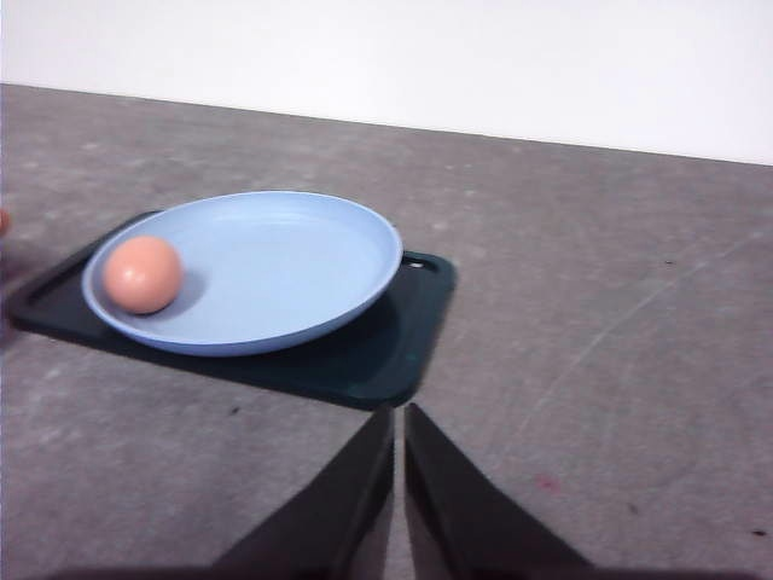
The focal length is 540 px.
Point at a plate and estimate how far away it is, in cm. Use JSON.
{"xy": [283, 266], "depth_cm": 39.4}
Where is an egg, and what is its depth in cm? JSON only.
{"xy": [143, 268], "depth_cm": 32.4}
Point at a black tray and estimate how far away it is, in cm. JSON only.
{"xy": [366, 365], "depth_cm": 31.4}
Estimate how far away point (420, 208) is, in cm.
51.4
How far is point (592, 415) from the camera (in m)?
0.29
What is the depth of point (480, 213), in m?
0.51
